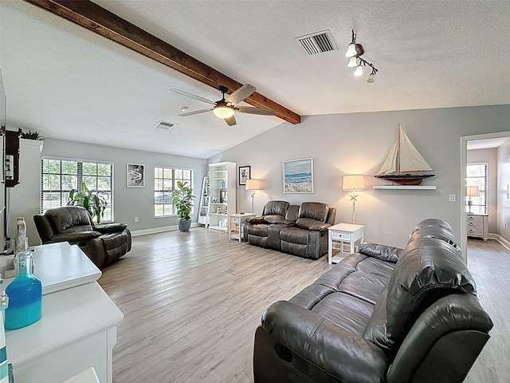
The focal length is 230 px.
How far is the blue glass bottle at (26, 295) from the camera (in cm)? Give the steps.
Edge pixels: (23, 251), (23, 327)
Actual size ≈ 31.3 cm
Apparent size = 327 - 251 = 76 px
Distance from the camera = focal length · actual size / apparent size = 230 · 31.3 / 76 = 94.7 cm
